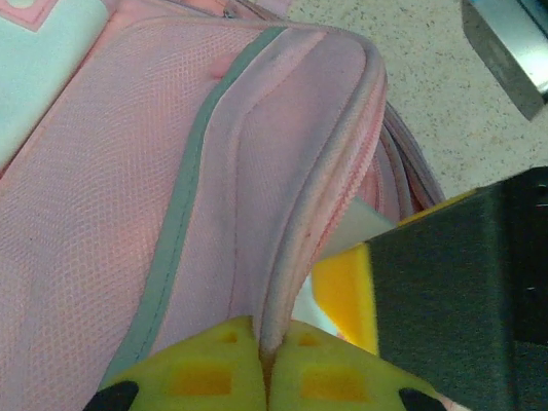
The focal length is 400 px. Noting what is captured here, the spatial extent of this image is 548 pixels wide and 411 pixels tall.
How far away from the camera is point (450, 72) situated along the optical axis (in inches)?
13.31

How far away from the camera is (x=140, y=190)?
0.16 m

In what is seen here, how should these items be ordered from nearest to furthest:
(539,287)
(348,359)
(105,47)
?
(348,359)
(539,287)
(105,47)

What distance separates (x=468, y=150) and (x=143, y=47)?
25.7cm

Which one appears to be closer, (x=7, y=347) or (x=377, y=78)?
(x=377, y=78)

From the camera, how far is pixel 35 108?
0.17m

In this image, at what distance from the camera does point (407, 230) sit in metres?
0.11

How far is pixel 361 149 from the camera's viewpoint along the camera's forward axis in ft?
0.34

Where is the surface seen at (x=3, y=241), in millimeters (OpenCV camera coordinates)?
(-108, 15, 156)

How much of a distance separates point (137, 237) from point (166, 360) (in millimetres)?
93

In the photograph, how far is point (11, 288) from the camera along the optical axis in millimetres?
150

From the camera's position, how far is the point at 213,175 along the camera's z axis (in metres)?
0.16

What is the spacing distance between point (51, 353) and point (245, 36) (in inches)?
6.09

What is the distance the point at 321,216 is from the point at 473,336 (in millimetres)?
47

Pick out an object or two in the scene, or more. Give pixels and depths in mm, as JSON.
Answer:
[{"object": "backpack", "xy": [88, 208], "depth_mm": 157}, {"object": "table", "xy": [416, 73], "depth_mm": 330}]

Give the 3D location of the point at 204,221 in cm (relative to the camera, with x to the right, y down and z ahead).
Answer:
(-2.7, 0.6, 15.5)

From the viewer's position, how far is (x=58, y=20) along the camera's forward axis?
0.18 m

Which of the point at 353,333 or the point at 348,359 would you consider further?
the point at 353,333
